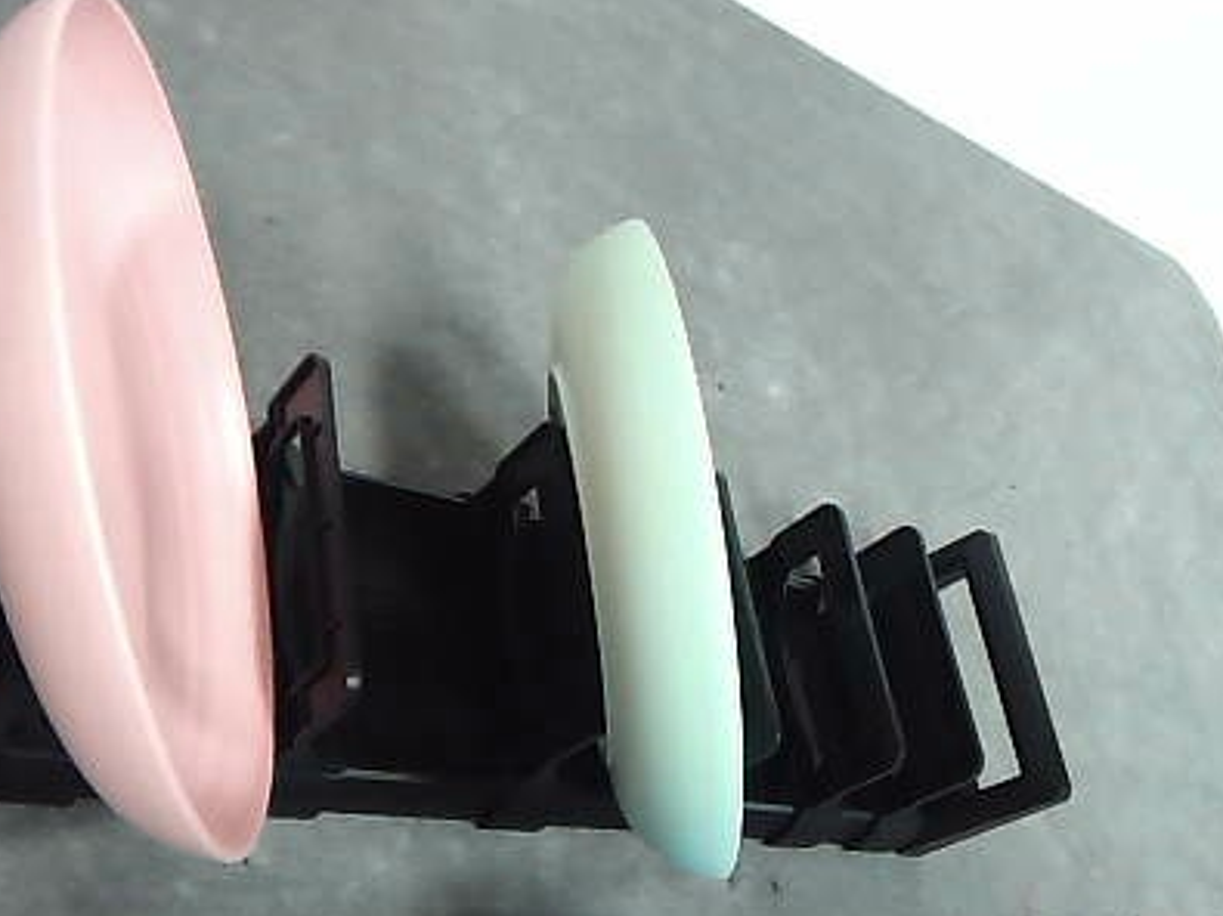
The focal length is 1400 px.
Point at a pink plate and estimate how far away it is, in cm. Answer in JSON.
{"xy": [88, 595], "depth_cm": 24.8}
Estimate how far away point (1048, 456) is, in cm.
84.0
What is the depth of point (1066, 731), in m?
0.722
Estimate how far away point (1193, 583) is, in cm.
89.4
